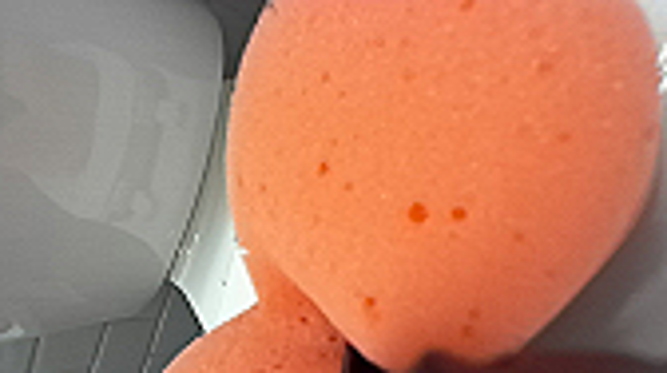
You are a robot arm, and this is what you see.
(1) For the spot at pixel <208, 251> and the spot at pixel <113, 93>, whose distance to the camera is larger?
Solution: The spot at pixel <208, 251>
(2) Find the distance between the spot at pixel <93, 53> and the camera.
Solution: 10.1 inches
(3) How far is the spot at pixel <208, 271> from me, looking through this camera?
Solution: 12.7 inches
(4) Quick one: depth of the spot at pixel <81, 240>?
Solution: 11.3 inches
